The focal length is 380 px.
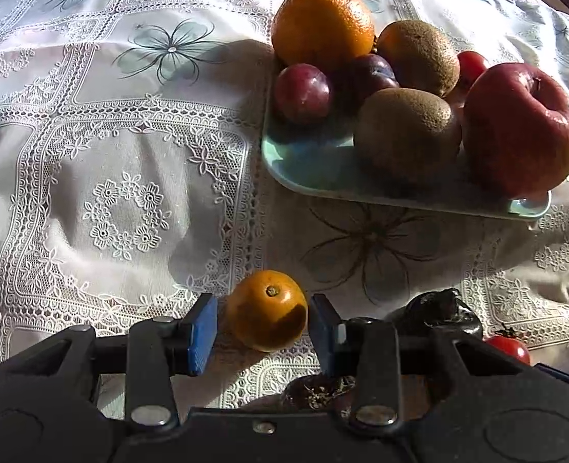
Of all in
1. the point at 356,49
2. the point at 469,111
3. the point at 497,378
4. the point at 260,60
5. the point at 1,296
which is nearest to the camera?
the point at 497,378

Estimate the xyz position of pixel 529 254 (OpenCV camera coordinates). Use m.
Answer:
(0.160, 0.017, 0.214)

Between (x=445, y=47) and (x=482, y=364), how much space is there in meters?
0.218

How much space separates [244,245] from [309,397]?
89 mm

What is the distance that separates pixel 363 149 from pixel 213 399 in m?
0.148

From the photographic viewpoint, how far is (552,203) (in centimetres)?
21.2

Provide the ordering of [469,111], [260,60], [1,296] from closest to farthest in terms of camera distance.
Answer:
[1,296] → [469,111] → [260,60]

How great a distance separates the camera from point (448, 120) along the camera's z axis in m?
0.178

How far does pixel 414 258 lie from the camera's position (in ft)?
0.679

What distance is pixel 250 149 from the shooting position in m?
0.210

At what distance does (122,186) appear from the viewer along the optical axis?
0.195m

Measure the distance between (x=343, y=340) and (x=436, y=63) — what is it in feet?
0.647

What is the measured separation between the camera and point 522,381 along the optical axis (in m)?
0.065

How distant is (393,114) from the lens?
18.4 cm

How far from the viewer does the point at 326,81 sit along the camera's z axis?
0.211 meters

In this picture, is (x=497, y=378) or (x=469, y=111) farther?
(x=469, y=111)

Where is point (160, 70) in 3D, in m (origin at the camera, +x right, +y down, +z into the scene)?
(-0.080, -0.104, 0.224)

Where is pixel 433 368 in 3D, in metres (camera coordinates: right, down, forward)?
(0.037, 0.034, 0.085)

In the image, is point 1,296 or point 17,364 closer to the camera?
point 17,364

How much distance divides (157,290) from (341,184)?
0.112m

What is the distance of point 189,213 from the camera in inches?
7.99

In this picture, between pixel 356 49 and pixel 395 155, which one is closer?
pixel 395 155

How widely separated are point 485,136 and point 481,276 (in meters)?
0.085
